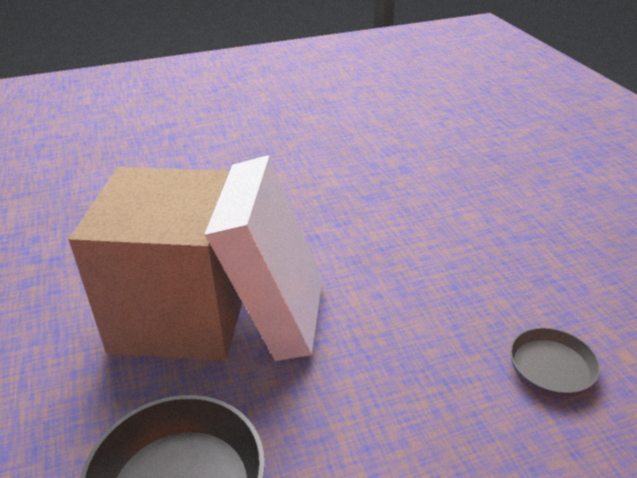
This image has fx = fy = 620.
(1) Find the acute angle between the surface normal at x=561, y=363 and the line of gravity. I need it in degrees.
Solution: 0 deg
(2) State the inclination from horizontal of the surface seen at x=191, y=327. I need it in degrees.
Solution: 90 deg
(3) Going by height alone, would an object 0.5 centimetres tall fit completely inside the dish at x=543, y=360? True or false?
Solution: True
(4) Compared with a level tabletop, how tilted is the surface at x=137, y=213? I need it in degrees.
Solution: 0 deg
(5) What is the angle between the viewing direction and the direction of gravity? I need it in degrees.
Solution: 53 deg
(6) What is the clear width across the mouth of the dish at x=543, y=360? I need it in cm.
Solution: 6.2 centimetres
